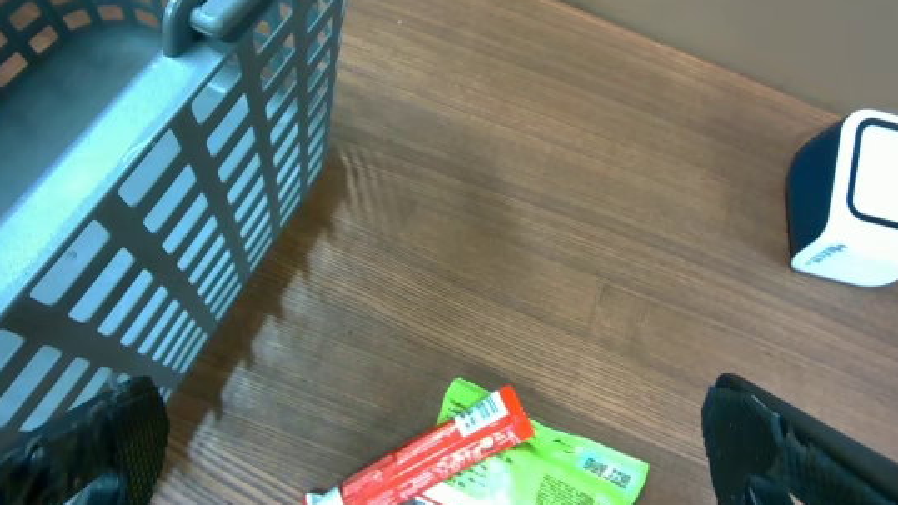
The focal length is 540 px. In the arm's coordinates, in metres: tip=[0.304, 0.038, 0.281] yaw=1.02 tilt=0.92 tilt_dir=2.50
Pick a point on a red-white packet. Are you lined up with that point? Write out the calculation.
Red-white packet: pixel (490, 427)
Spot straight below the gripper: (379, 460)
Error right in the image ≈ 0.068 m
Error up in the image ≈ 0.019 m
Image right, in the arm's axes = (cos(yaw), sin(yaw)) = (cos(1.02), sin(1.02)) = (0.523, 0.852)
Image up, in the arm's axes = (-sin(yaw), cos(yaw)) = (-0.852, 0.523)
Move = error right × image right + error up × image up = 0.068 × (0.523, 0.852) + 0.019 × (-0.852, 0.523) = (0.019, 0.068) m
Goal = tip + move = (0.304, 0.038) + (0.019, 0.068) = (0.323, 0.106) m
Length of the move = √(0.019² + 0.068²) = 0.071 m
Lined up (within 0.02 m)? 0.071 ≥ 0.02, so no
